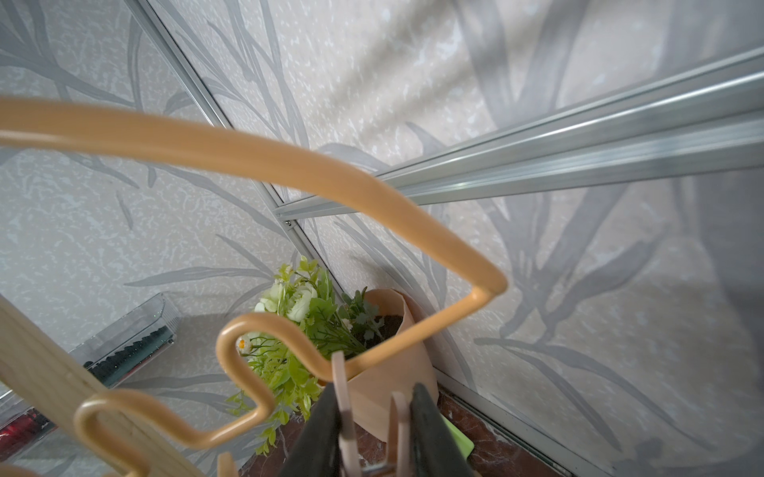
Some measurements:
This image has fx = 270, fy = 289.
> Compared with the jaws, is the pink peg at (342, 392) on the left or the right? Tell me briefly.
Left, as far as I can tell.
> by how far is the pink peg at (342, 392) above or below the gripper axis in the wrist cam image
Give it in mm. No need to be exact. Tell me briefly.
A correction of 11 mm up.
